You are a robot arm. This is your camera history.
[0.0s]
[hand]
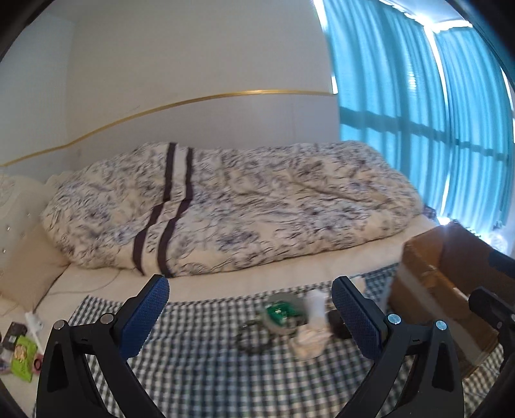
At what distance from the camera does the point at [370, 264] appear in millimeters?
Approx. 450 millimeters

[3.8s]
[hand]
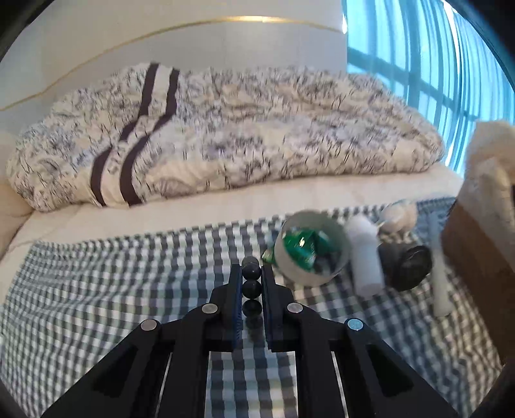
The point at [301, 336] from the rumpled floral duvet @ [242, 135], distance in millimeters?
Approx. 381 millimeters

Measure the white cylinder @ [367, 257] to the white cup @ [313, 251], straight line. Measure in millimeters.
Approx. 61 millimeters

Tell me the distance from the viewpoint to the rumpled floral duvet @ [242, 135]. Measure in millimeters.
Approx. 375 millimeters

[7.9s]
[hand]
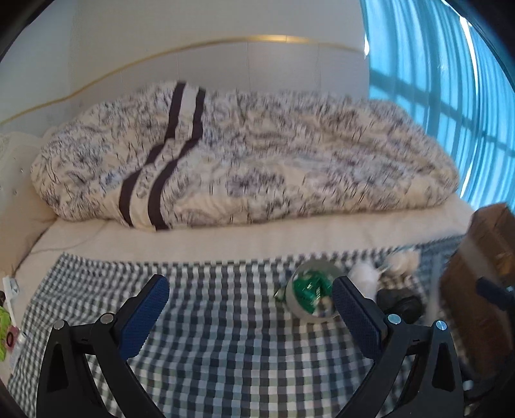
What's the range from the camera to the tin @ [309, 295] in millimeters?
Approx. 224 millimeters

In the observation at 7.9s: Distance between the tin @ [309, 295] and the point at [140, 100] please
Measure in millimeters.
Approx. 782 millimeters

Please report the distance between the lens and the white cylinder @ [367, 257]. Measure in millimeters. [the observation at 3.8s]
Approx. 183 millimeters

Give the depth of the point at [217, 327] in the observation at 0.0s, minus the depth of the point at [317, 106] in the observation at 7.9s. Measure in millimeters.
-242 millimeters

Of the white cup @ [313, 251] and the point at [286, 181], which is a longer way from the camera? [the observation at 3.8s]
The point at [286, 181]

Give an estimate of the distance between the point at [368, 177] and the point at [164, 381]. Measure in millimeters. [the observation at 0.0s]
Approx. 862 millimeters

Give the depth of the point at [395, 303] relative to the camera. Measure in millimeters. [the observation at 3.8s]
Approx. 161 millimeters

